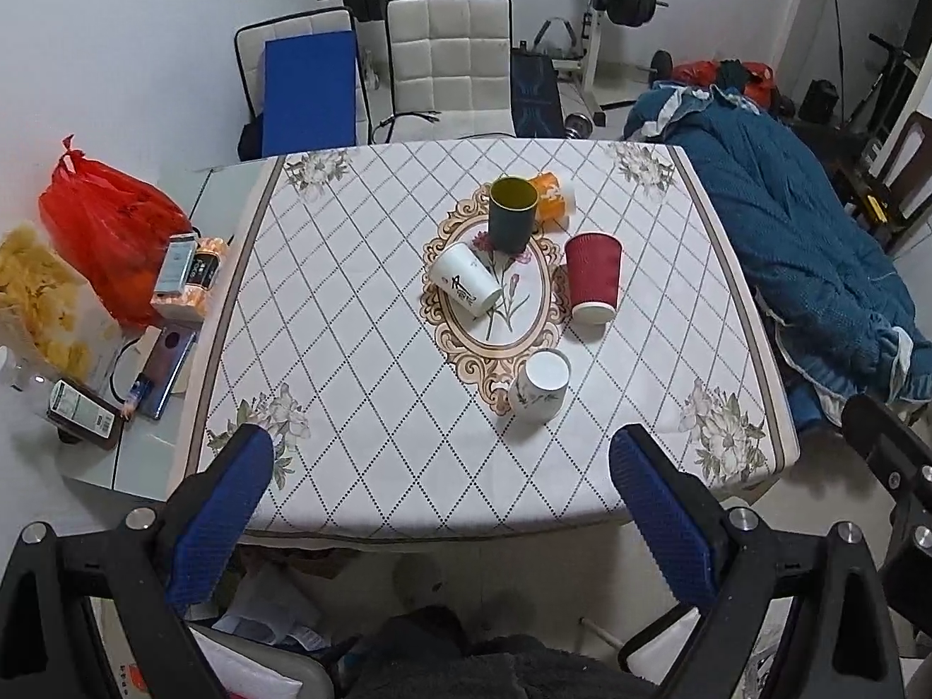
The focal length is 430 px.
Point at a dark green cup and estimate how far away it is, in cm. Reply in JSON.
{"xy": [512, 215], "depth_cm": 58.5}
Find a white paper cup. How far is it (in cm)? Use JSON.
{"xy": [464, 278], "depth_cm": 57.2}
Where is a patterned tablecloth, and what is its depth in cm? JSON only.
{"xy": [364, 359], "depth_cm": 57.7}
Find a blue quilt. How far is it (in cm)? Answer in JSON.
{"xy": [789, 246], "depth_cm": 104.4}
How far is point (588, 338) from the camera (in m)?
0.579
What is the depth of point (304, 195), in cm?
76.0
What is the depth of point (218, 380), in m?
0.564
